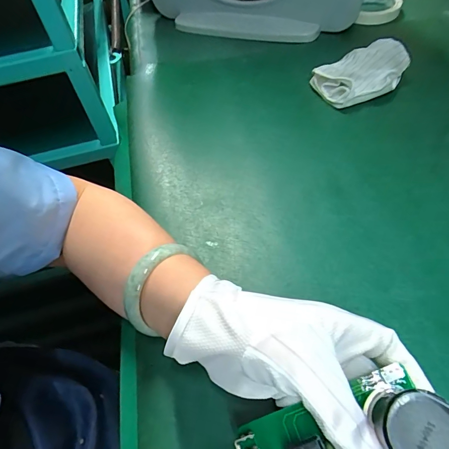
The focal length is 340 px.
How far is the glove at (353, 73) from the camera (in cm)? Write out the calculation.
Opposite edges: (316, 92), (409, 54)
Real size: about 13.3 cm
Apparent size = sqrt((409 - 316)^2 + (92 - 54)^2) = 100 px
Distance from the camera = focal length * real size / apparent size = 340 * 13.3 / 100 = 45.2 cm
